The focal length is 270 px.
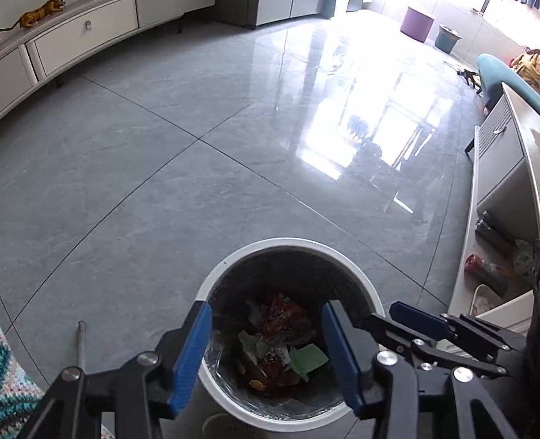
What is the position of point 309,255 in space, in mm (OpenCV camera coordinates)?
(55, 49, 369)

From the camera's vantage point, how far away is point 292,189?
757 mm

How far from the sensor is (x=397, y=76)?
53.33 inches

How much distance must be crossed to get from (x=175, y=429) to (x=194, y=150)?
2.433 feet

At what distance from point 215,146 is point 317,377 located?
27.12 inches

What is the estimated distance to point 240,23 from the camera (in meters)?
1.41

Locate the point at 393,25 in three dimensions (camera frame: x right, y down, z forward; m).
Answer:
(1.406, -2.231, 2.270)

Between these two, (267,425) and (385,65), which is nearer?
(267,425)

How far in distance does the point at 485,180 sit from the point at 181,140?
0.98 m

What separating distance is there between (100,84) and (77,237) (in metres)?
0.83

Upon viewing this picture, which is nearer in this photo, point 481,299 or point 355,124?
point 481,299

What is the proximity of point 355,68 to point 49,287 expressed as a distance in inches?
64.84

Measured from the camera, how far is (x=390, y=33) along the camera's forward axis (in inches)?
78.24

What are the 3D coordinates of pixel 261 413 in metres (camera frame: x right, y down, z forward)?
(-0.009, 0.223, 0.256)

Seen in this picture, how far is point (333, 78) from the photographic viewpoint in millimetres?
1174

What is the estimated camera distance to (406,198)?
81.3 cm

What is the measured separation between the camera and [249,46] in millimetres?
1268

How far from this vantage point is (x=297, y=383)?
41.9 cm

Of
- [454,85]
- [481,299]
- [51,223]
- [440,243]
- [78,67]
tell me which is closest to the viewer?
[481,299]

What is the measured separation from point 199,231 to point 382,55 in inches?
69.13

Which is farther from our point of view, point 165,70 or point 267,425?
point 165,70

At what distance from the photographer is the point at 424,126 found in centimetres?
108.9

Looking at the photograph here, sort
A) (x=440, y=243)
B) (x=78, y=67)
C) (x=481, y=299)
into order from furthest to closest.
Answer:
(x=78, y=67), (x=440, y=243), (x=481, y=299)
